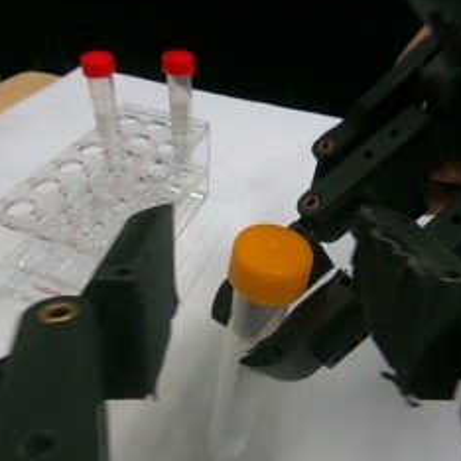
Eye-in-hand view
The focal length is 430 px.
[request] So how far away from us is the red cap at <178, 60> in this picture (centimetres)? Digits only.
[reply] 28.4
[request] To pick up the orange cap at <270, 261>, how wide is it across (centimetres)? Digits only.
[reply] 2.0
